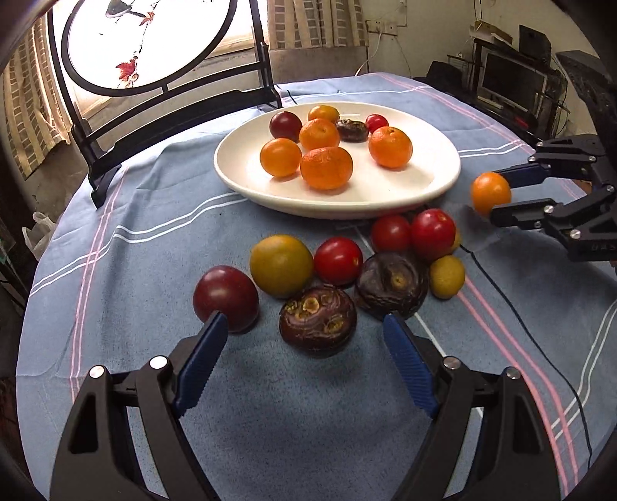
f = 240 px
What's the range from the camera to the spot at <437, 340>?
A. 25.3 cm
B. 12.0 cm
B
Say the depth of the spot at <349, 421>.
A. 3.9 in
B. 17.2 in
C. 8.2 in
A
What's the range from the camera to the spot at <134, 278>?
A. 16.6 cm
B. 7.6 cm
A
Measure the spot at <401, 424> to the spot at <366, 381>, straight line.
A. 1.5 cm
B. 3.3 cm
B
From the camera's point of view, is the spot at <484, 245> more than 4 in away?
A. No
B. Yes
B
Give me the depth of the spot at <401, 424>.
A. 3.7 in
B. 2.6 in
A
